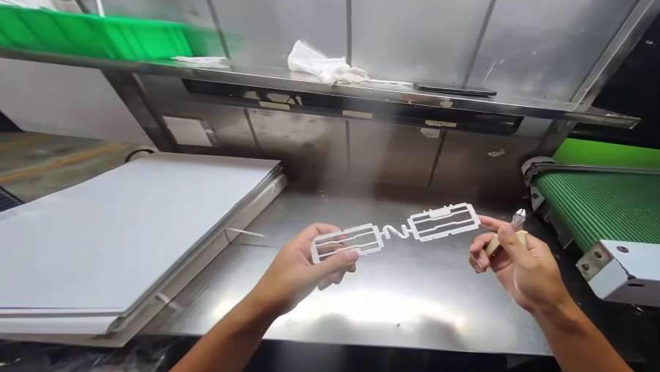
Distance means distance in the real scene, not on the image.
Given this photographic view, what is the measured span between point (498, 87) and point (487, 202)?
0.433 metres

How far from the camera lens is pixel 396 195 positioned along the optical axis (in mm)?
748

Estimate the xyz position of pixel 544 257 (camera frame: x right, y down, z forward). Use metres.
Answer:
(0.240, 0.110, 0.208)

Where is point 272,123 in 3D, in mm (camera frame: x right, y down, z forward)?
(-140, -221, 696)

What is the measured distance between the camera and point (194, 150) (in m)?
0.860

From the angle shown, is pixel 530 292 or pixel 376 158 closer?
pixel 530 292

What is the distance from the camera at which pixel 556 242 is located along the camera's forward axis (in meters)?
0.458

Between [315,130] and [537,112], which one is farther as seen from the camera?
[315,130]

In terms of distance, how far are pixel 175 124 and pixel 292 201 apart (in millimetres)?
403

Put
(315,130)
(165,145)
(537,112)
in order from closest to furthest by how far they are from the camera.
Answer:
(537,112), (315,130), (165,145)

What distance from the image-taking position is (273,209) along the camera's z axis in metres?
0.706

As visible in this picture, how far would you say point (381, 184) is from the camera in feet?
2.444

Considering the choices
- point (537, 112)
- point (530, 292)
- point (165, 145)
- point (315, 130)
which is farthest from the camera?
point (165, 145)

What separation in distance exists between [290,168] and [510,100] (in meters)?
0.663

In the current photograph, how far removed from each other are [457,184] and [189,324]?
0.685 metres

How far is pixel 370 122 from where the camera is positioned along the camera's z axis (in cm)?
60.2

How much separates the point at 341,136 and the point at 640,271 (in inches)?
26.39

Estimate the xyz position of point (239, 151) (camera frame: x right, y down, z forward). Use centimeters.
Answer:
(-24.9, -13.6, 81.1)

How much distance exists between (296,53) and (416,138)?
0.354 metres

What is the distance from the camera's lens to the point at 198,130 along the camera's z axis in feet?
2.541

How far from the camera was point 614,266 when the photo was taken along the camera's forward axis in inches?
8.25

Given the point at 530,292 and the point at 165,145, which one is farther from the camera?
the point at 165,145

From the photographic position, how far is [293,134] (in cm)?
69.9
